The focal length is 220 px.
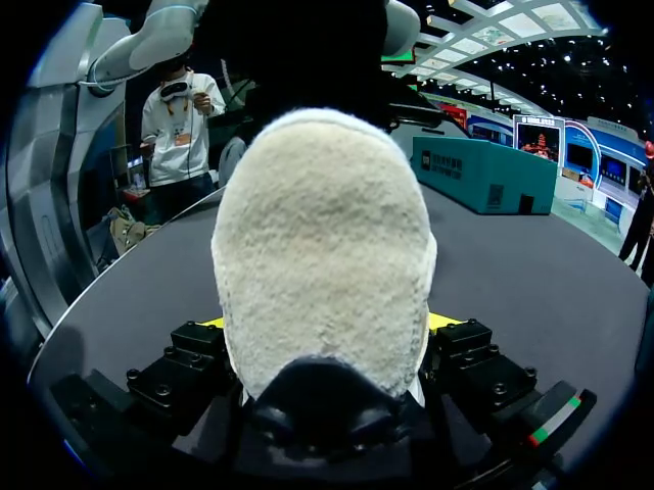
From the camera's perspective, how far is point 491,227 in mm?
287

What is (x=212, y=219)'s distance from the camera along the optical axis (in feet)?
1.156

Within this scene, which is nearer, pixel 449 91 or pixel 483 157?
pixel 483 157

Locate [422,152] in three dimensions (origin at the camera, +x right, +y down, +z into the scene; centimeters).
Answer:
(26.5, -24.1, 56.1)

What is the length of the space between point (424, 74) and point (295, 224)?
607.3cm

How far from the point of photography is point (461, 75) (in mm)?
3834

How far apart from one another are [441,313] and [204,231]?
33.6cm

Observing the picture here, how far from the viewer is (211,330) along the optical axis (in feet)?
0.233

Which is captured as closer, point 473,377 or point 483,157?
point 473,377

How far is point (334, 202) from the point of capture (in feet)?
0.170

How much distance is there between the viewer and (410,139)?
2.352 meters

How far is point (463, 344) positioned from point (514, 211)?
0.444 metres

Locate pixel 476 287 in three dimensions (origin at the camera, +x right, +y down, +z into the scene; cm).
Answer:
(13.4, 4.8, 16.3)

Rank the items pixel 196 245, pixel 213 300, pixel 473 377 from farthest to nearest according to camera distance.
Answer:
1. pixel 196 245
2. pixel 213 300
3. pixel 473 377

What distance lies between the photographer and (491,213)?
13.34 inches

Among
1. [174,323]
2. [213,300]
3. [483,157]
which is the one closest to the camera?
[174,323]

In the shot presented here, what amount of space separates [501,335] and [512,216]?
13.81 inches

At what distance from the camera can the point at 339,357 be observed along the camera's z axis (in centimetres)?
4.9

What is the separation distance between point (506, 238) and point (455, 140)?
0.252 meters

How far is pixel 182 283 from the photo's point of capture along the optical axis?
18.1cm

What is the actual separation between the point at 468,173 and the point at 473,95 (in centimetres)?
626.6

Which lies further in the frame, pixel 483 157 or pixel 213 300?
pixel 483 157

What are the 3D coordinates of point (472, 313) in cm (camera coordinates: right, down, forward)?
(11.0, 6.2, 13.5)
